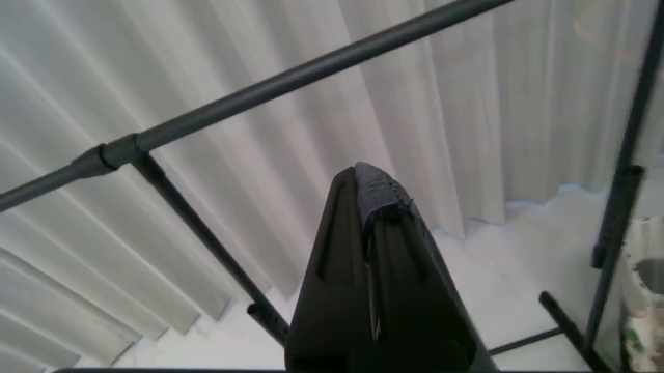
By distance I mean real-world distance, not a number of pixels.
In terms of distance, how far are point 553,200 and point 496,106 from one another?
62.7cm

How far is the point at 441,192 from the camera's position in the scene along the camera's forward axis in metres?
1.35

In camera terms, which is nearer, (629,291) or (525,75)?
(629,291)

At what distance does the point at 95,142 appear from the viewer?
1.01 m

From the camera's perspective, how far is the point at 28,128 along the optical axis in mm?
969

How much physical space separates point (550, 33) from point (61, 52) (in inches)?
54.14

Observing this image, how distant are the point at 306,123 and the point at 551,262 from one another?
41.23 inches

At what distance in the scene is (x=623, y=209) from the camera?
626 millimetres

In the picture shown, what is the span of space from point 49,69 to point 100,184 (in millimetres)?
394

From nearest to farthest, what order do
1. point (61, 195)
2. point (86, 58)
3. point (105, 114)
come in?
point (86, 58) → point (105, 114) → point (61, 195)

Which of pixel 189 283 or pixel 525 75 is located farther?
pixel 189 283

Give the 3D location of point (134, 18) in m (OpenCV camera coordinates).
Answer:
(-0.502, -0.435, 0.846)

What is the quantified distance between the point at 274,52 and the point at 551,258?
1.23 metres

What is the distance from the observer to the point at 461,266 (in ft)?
4.53

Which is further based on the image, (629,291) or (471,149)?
(471,149)

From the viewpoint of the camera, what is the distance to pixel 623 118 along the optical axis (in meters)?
1.21

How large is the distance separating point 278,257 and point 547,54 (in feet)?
4.08

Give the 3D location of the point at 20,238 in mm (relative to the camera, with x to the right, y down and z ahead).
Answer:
(-1110, 177, 1186)

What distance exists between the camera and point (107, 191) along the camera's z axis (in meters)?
1.17

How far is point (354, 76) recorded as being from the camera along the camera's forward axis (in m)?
1.02

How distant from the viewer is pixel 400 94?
1.10 metres

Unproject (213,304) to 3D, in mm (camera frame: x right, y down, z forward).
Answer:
(-563, 548, 1597)

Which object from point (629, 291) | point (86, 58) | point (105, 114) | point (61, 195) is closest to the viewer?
point (629, 291)
